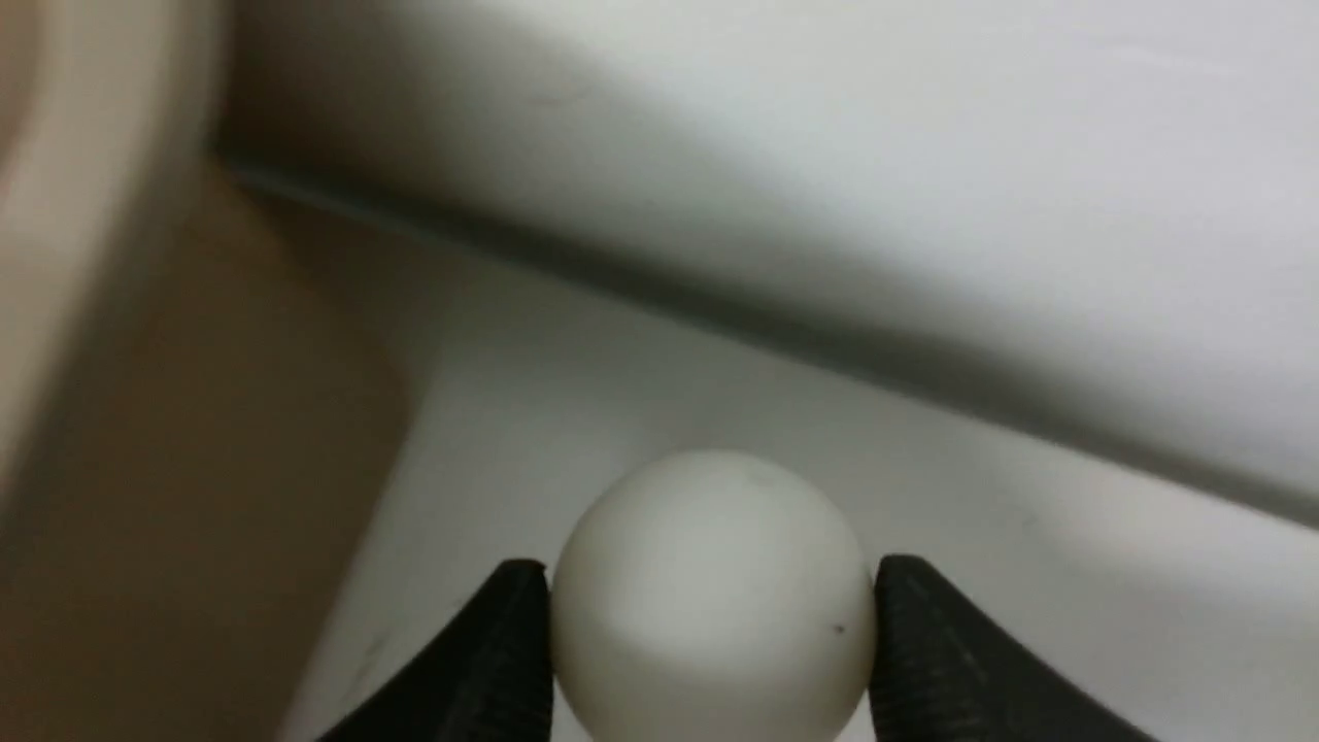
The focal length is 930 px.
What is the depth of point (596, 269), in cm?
16.6
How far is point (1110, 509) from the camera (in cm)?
13.4
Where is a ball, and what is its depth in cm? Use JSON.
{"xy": [712, 599], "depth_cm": 9.7}
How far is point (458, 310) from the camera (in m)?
0.174
